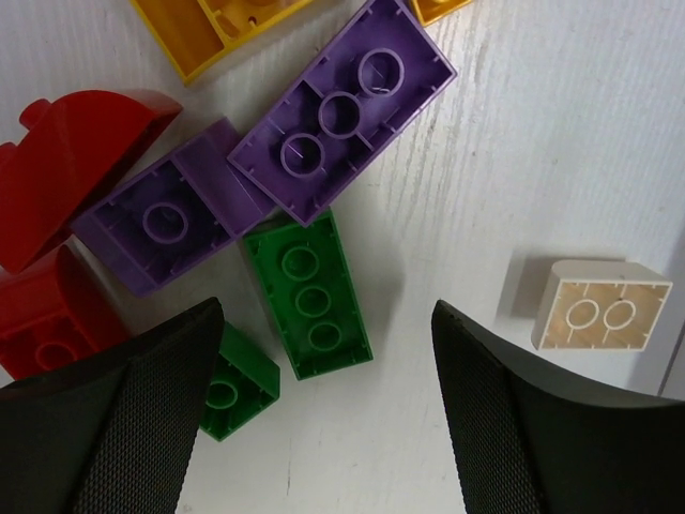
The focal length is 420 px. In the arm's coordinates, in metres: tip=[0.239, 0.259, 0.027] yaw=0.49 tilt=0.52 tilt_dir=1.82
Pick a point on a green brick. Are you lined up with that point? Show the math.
Green brick: pixel (301, 267)
Spot straight below the gripper: (322, 298)
Error right in the image ~ -0.007 m
Error up in the image ~ 0.013 m
Image right, in the arm's axes = (cos(yaw), sin(yaw)) = (cos(0.49), sin(0.49)) = (0.882, 0.471)
Image up, in the arm's axes = (-sin(yaw), cos(yaw)) = (-0.471, 0.882)
Move = error right * image right + error up * image up = -0.007 * (0.882, 0.471) + 0.013 * (-0.471, 0.882) = (-0.012, 0.008) m
Target = tip + move = (0.239, 0.259) + (-0.012, 0.008) = (0.227, 0.267) m
Distance to move = sqrt((-0.012)**2 + 0.008**2) = 0.014 m
Lined up (within 0.02 m)? 0.014 < 0.02, so yes
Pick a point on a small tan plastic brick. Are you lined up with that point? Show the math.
Small tan plastic brick: pixel (600, 304)
Spot straight below the gripper: (322, 298)
Error right in the image ~ 0.106 m
Error up in the image ~ -0.002 m
Image right, in the arm's axes = (cos(yaw), sin(yaw)) = (cos(0.49), sin(0.49)) = (0.882, 0.471)
Image up, in the arm's axes = (-sin(yaw), cos(yaw)) = (-0.471, 0.882)
Move = error right * image right + error up * image up = 0.106 * (0.882, 0.471) + (-0.002) * (-0.471, 0.882) = (0.094, 0.048) m
Target = tip + move = (0.239, 0.259) + (0.094, 0.048) = (0.333, 0.307) m
Distance to move = sqrt(0.094**2 + 0.048**2) = 0.106 m
Lined up (within 0.02 m)? 0.106 >= 0.02, so no
